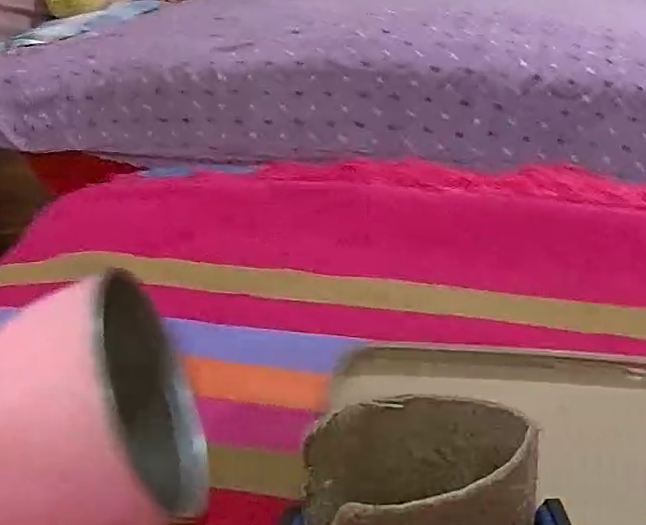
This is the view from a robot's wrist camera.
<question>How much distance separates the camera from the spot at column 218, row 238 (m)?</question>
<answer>It's roughly 0.284 metres from the lens.</answer>
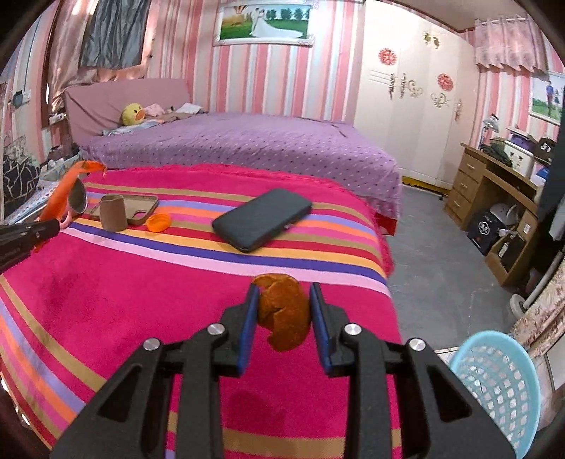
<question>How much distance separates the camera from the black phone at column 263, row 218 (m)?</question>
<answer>It's roughly 0.309 metres from the lens.</answer>
